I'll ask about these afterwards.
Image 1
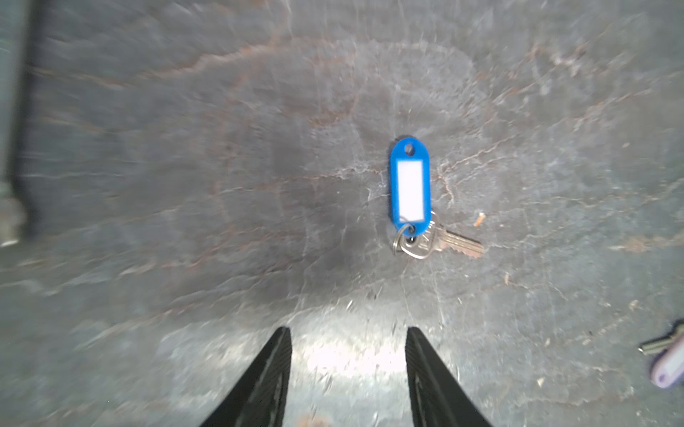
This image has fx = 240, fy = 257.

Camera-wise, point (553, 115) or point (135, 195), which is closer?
Point (135, 195).
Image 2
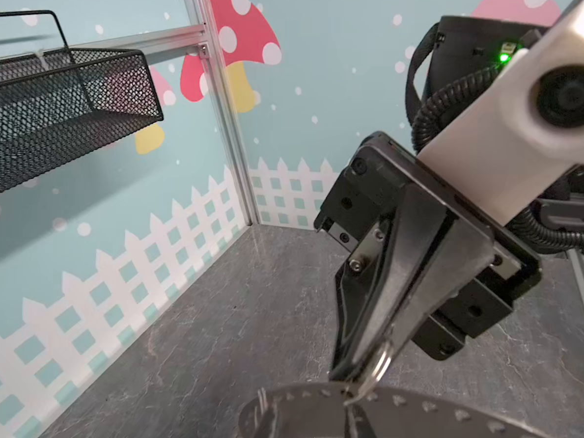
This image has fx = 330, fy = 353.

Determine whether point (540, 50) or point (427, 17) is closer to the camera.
Point (540, 50).
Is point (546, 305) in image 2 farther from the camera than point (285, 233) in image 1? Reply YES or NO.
YES.
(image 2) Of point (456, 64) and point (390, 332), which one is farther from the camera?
Point (456, 64).
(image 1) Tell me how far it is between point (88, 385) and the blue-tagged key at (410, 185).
Around 17.0cm.
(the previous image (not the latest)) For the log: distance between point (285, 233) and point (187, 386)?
Around 8.1cm.
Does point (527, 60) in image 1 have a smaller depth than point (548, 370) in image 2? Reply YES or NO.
YES.
